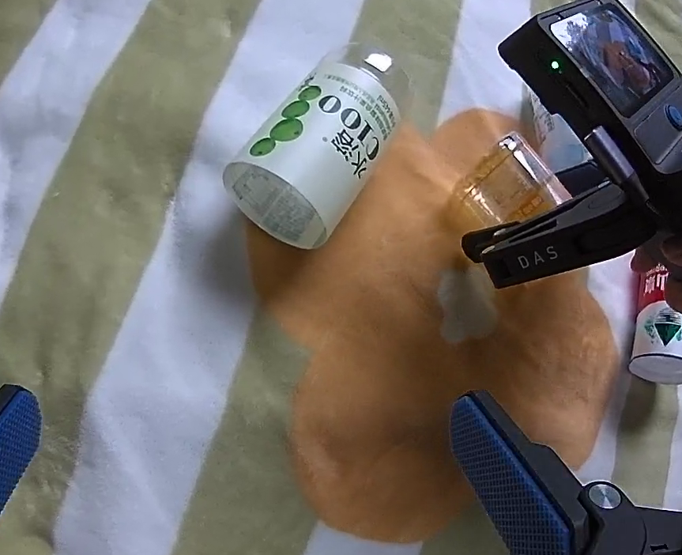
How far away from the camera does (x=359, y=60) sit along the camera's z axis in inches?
9.57

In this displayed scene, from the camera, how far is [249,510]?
236 mm

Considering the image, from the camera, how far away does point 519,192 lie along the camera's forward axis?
0.913 feet

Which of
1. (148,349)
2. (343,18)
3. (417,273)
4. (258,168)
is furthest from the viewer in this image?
(343,18)

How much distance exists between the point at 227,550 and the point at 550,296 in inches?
9.93

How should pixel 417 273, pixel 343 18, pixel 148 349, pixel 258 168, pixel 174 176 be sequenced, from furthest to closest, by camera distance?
1. pixel 343 18
2. pixel 417 273
3. pixel 174 176
4. pixel 148 349
5. pixel 258 168

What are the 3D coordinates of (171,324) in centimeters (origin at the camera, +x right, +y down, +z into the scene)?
(-8.8, 2.5, 24.4)

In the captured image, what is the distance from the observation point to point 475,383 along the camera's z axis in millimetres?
288

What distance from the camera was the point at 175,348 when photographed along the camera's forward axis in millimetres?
241

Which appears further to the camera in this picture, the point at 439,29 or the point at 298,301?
the point at 439,29

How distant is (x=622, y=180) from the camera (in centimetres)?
15.6

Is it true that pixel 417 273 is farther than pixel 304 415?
Yes

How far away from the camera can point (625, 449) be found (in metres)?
0.312

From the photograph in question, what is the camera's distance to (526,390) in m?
0.297

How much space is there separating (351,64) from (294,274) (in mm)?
118

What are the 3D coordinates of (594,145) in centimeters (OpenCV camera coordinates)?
(9.7, -4.7, 16.0)

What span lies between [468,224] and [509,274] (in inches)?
3.41

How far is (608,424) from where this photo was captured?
31.3 centimetres

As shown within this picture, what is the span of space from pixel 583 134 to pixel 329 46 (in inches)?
7.81

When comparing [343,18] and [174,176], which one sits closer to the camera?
[174,176]

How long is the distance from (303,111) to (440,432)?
0.194 meters

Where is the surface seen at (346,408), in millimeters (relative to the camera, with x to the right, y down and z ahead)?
(5, 71, 261)
